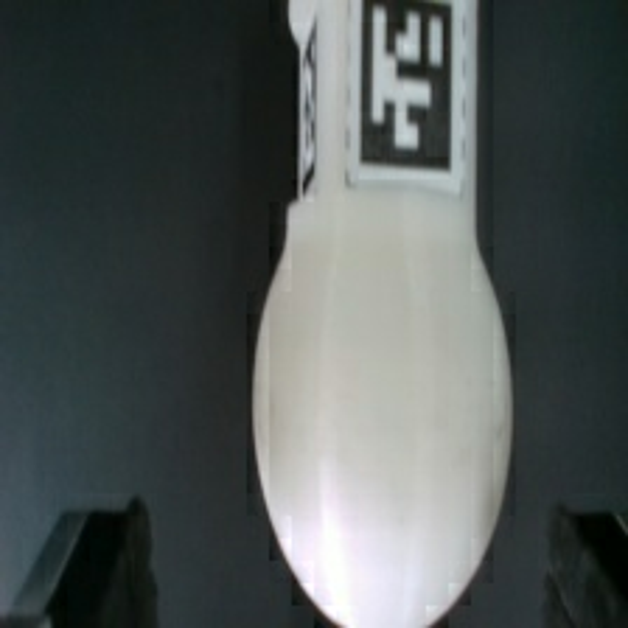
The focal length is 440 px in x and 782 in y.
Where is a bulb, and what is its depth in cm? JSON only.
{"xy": [382, 424], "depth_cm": 8.3}
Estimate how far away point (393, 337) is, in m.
0.08
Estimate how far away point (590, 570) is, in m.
0.07
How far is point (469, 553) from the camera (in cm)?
8.8
